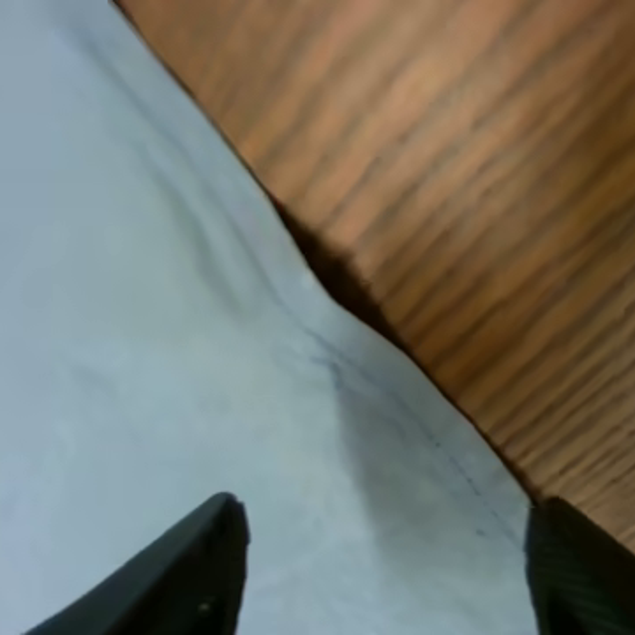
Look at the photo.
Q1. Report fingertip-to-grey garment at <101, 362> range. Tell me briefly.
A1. 0.095 metres in a straight line.

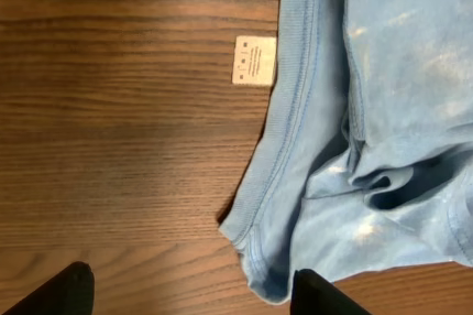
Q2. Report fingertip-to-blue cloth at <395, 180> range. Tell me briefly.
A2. 0.190 metres in a straight line.

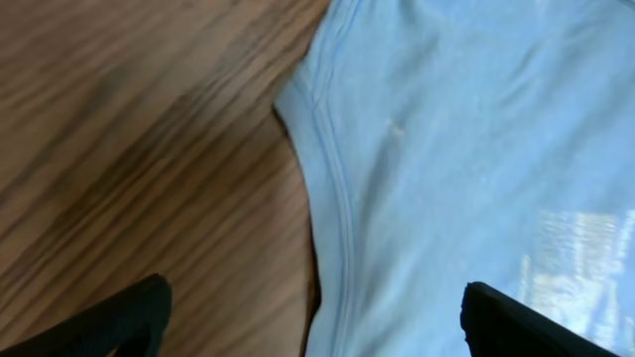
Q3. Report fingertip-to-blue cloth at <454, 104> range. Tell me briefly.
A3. 0.130 metres in a straight line.

